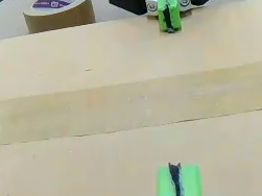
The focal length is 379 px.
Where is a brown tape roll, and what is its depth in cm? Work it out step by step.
Pixel: (58, 12)
Edges: (23, 16), (92, 4)
Apparent span = sqrt((92 - 23)^2 + (16 - 4)^2) = 70 px
Real span ≈ 10.6 cm
Depth = focal length * real span / apparent span = 379 * 10.6 / 70 = 57.4 cm
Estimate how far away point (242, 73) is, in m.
0.243
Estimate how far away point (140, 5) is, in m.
0.343
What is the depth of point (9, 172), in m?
0.193
